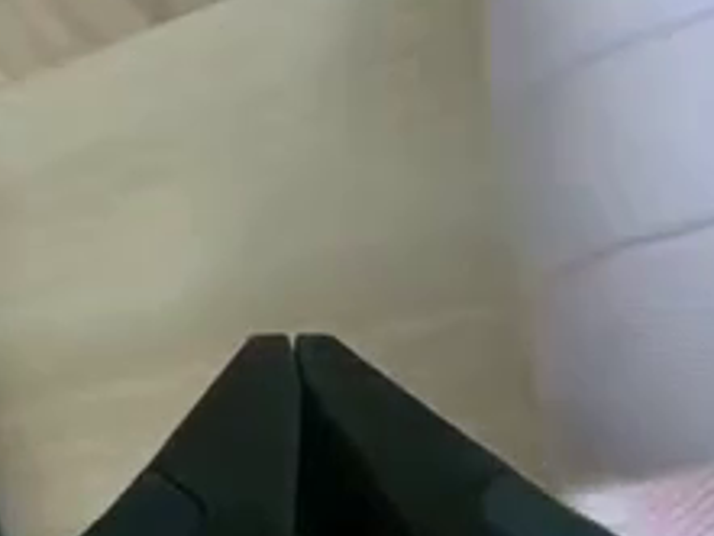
(1) Please tell me the depth of point x=712, y=192 as seen from the camera. I need it in cm. Round it.
Solution: ~11 cm.
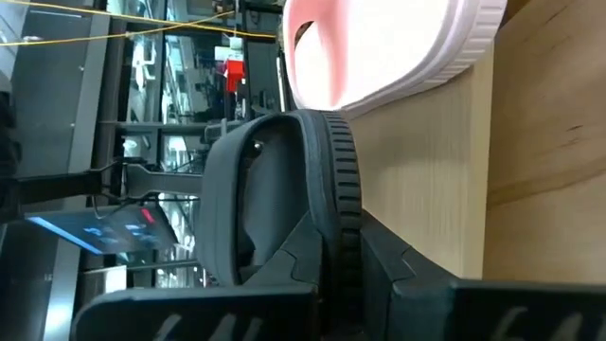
(2) Please tell me the depth of point x=197, y=58 as seen from the camera. I need it in cm. Round it.
Solution: ~409 cm.
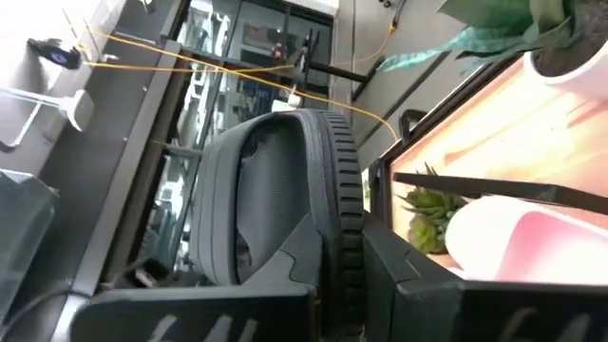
(3) Please tell me the depth of point x=49, y=23 as seen from the camera. I need it in cm. Round it.
Solution: ~306 cm.
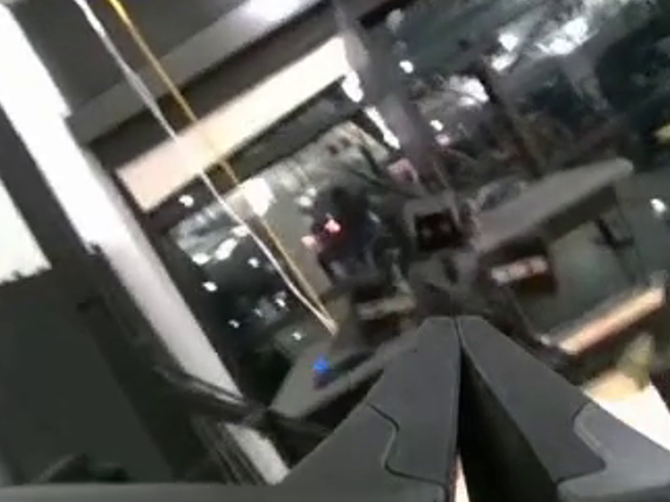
(4) Please tell me the depth of point x=231, y=42 as seen from the camera. I need it in cm. Round it.
Solution: ~378 cm.
